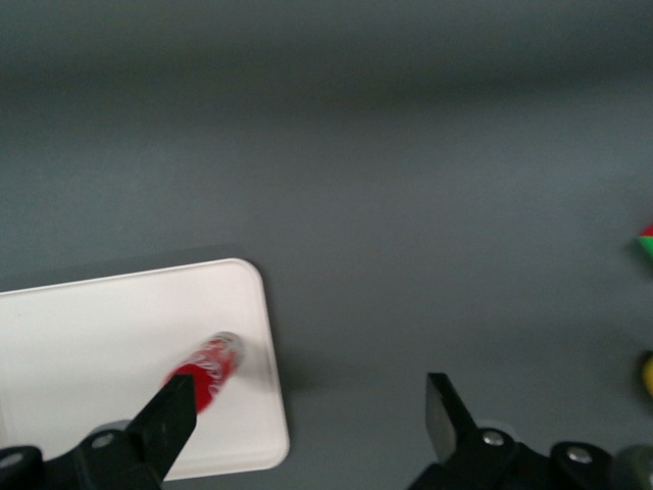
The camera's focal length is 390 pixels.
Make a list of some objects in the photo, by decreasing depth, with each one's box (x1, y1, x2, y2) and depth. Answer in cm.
white plastic tray: [0, 259, 289, 480]; 45.4 cm
red soda can: [167, 332, 245, 413]; 37.2 cm

